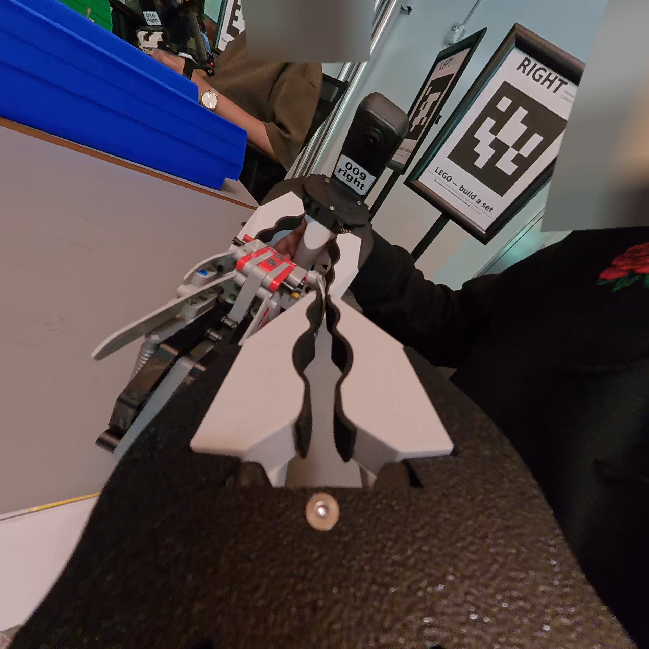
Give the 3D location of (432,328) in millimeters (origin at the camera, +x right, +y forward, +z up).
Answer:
(154, 391, -5)

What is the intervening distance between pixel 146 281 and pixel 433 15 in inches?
152.46

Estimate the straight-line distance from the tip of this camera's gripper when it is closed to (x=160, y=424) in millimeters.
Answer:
101

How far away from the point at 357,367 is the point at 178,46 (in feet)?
4.161

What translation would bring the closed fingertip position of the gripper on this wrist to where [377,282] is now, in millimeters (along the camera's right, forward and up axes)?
(71, 214, 42)

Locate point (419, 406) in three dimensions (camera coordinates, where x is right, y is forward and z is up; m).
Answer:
(0.026, 0.075, -0.023)

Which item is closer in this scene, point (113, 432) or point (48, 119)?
point (113, 432)

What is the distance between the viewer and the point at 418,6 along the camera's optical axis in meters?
2.644

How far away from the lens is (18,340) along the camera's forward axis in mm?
146

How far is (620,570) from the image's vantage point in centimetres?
17.0

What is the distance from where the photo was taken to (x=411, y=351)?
3.76 inches

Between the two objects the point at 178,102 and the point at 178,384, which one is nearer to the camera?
the point at 178,384

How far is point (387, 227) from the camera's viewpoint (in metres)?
3.018

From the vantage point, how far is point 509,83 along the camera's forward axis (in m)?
0.532

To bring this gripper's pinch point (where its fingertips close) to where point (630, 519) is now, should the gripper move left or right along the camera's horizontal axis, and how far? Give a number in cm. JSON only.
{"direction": "right", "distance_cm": 19.5}

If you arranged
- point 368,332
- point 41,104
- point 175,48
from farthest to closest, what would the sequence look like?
point 175,48 → point 41,104 → point 368,332

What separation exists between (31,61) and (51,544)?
41.4 cm

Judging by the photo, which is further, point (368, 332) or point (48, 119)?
point (48, 119)

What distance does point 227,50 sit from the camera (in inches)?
32.26

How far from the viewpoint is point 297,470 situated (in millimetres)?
176

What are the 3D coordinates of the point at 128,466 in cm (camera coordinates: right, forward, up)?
(-4.4, 6.1, -3.2)

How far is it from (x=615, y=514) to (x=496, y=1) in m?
3.653

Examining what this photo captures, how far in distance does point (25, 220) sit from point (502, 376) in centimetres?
43.3

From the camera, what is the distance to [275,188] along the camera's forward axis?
0.248 metres

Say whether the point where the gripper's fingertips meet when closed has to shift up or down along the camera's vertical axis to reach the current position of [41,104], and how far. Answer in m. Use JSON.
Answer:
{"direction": "up", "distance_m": 0.218}

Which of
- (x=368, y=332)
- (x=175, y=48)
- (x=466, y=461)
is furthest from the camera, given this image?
(x=175, y=48)

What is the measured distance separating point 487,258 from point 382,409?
322.0cm
